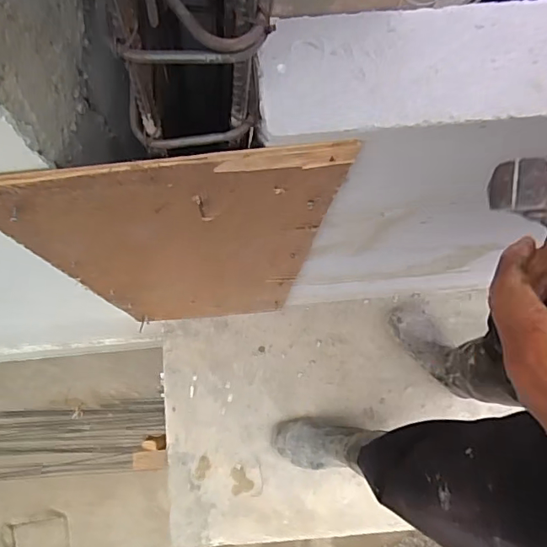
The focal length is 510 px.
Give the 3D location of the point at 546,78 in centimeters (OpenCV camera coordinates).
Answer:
(19.9, -14.3, 39.2)

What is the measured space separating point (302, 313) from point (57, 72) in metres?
0.91

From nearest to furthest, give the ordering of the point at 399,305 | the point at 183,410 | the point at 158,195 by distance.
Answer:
1. the point at 158,195
2. the point at 183,410
3. the point at 399,305

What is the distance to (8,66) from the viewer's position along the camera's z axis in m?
0.31

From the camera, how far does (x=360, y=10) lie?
1.299 ft

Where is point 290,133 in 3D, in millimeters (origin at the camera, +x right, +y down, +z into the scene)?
(11, -102, 369)

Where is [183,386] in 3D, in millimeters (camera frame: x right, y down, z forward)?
(-208, 258, 1140)

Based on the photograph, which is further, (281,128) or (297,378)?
(297,378)

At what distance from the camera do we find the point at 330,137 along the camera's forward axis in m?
0.38

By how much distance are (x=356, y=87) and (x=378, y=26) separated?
55 mm

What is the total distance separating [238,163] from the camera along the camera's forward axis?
0.39 m

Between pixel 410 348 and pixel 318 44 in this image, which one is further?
pixel 410 348

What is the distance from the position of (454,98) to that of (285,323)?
869mm

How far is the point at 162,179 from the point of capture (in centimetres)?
39.9

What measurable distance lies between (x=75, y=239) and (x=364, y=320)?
86.7 centimetres

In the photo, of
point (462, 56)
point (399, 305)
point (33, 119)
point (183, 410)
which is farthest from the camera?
point (399, 305)

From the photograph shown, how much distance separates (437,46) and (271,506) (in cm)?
98.0

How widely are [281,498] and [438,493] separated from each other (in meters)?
0.57

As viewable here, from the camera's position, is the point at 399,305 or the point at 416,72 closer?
the point at 416,72

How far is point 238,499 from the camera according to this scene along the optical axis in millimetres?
1100

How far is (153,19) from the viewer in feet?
1.59

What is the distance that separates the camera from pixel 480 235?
0.74 metres

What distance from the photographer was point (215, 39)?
277mm
